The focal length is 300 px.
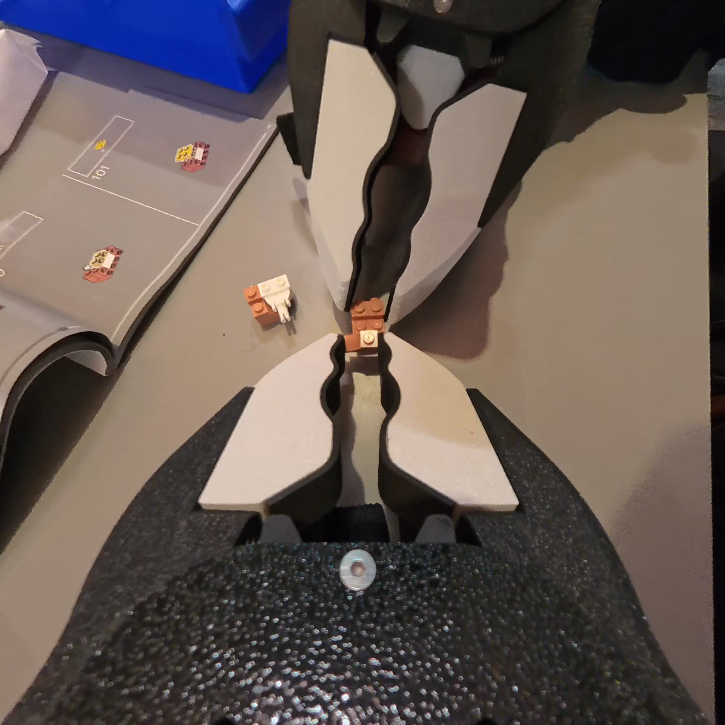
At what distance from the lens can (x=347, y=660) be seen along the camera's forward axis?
0.04 meters

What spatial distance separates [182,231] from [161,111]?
0.11 m

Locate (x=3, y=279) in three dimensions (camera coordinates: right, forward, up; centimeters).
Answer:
(-21.3, 18.0, 4.9)

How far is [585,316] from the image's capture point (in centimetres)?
16.2

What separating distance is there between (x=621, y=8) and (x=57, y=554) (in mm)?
420

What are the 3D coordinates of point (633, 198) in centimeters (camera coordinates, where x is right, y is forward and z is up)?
(16.1, 18.1, 9.8)

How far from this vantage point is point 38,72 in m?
0.23

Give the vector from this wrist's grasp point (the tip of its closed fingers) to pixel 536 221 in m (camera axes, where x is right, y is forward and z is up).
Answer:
(0.104, 0.038, 0.073)

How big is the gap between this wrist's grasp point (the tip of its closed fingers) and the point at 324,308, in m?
0.04

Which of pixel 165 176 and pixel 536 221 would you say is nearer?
pixel 536 221

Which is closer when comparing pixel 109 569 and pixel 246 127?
pixel 109 569

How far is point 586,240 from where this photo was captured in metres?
0.17

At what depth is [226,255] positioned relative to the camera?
0.612ft

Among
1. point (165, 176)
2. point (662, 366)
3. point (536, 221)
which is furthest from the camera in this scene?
point (165, 176)

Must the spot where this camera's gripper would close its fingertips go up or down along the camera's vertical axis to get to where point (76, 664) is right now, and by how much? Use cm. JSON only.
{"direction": "down", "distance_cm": 5.3}

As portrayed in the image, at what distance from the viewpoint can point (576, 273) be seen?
0.17m

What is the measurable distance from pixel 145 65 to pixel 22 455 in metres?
0.29

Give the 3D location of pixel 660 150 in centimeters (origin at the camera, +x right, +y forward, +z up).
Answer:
(18.7, 19.0, 13.3)

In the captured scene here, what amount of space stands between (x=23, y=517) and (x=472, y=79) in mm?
275

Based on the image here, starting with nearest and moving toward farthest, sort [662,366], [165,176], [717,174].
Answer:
[662,366] < [165,176] < [717,174]

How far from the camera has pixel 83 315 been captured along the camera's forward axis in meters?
0.17

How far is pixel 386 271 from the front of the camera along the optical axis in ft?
0.58

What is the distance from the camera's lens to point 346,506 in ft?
0.47

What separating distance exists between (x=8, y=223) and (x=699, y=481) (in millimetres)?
409

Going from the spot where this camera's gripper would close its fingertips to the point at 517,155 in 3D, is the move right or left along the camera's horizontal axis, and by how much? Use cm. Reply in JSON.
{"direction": "right", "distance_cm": 5.5}

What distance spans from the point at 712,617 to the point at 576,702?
15.5 cm

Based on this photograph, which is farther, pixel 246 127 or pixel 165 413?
pixel 246 127
